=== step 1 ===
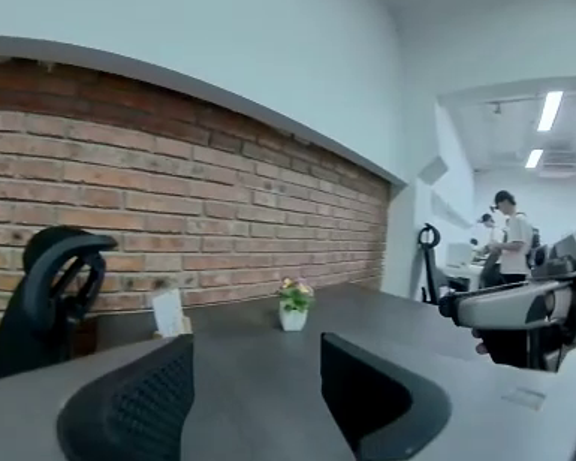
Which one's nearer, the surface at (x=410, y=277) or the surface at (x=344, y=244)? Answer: surface at (x=344, y=244)
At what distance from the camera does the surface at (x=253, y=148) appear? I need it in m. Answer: 0.78
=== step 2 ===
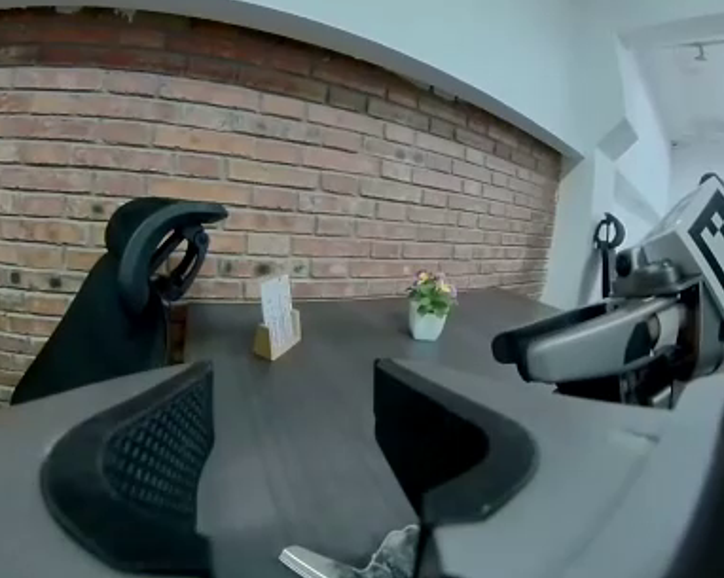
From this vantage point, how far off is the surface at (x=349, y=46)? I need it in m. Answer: 0.52
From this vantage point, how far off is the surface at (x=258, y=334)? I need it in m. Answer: 0.47
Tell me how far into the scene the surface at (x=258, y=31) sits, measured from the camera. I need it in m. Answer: 0.46
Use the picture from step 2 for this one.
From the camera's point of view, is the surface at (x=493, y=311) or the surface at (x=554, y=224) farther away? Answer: surface at (x=554, y=224)
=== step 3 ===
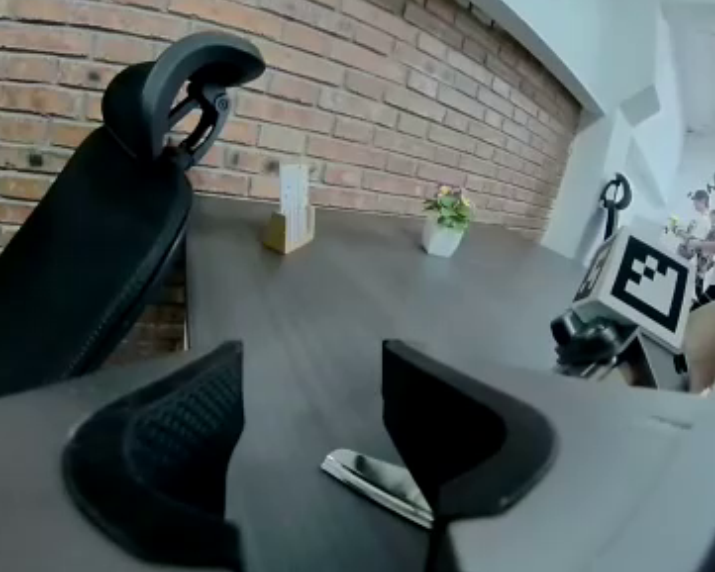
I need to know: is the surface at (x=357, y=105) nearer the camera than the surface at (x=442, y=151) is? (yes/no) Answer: Yes
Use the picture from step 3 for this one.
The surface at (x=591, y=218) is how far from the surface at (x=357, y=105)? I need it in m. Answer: 1.36
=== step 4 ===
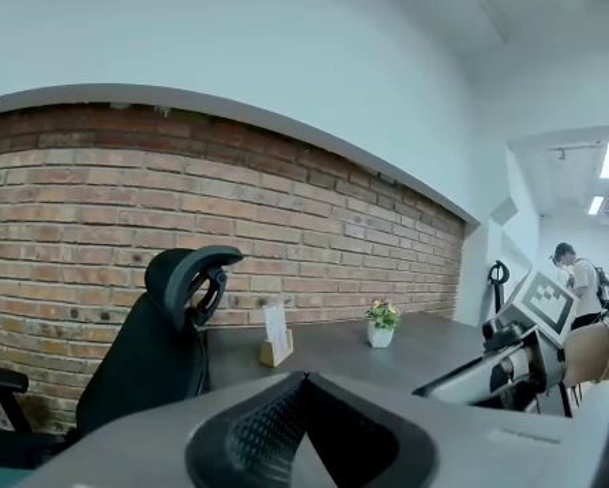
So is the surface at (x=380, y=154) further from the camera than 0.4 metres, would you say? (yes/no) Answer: Yes
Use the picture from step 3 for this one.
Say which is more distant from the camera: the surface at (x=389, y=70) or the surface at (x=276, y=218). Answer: surface at (x=389, y=70)
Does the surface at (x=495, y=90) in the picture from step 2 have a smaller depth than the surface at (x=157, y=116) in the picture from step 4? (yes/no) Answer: No
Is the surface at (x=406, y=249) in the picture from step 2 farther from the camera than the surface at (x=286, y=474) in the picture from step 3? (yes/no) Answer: Yes
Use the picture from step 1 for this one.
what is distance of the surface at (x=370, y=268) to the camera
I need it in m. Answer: 1.45
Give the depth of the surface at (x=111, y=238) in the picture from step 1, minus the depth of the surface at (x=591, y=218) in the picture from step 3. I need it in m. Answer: -1.04
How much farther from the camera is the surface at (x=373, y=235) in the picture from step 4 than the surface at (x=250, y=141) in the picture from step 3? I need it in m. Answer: 0.35
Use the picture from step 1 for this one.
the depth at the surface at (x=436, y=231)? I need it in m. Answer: 1.45
